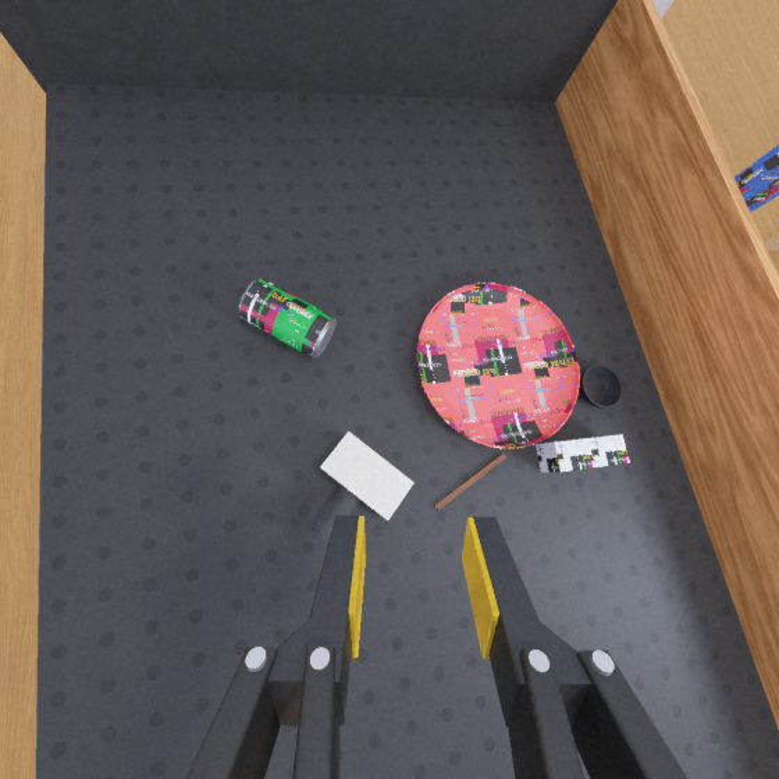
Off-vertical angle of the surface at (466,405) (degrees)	90
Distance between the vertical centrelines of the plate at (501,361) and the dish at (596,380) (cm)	18.2
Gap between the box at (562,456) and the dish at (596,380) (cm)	4.5
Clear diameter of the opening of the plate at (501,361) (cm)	27.2
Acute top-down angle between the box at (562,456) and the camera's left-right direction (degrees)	7
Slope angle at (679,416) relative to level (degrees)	90
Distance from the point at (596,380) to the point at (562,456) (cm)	18.2
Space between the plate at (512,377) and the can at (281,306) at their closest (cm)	12.7
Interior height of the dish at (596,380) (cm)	2.3
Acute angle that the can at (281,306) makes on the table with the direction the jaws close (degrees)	26
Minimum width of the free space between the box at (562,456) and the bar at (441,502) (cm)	5.7
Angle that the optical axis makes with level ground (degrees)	73
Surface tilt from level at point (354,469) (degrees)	0
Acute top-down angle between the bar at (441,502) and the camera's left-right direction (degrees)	34
